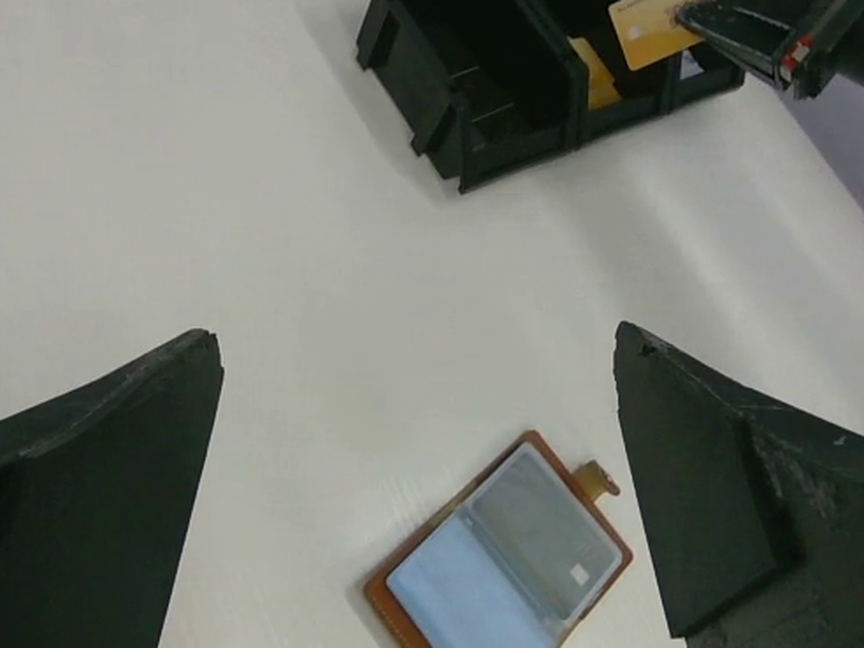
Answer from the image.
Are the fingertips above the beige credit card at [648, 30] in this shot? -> no
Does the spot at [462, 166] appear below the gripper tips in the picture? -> no
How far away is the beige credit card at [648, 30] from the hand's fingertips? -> 42.0 cm
